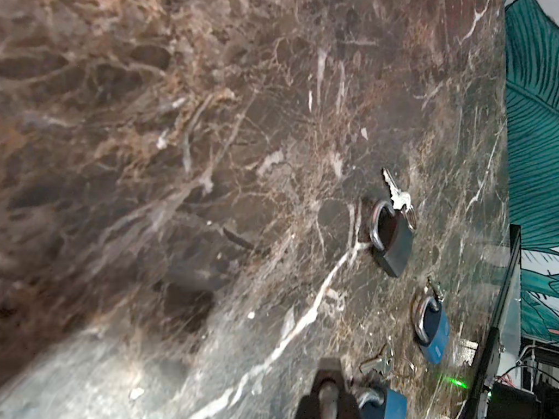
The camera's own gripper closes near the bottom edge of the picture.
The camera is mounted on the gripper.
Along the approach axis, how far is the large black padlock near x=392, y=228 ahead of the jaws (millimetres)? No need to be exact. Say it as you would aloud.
One hundred thirty millimetres.
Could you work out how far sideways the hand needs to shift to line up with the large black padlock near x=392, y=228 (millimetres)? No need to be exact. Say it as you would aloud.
Forty-three millimetres right.
